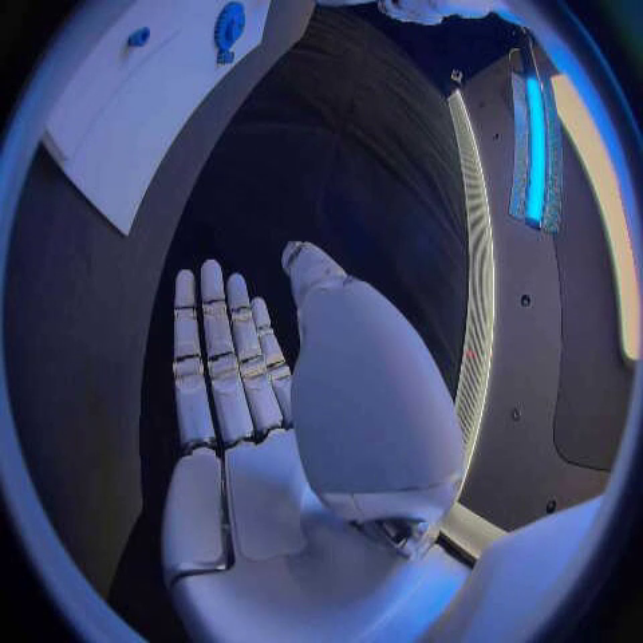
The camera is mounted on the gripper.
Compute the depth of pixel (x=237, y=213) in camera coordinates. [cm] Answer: 26 cm
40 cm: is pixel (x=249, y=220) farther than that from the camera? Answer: No
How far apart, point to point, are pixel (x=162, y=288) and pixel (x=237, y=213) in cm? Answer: 16 cm
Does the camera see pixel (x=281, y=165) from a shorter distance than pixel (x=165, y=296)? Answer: No
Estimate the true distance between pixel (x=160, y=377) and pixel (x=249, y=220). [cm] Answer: 26 cm
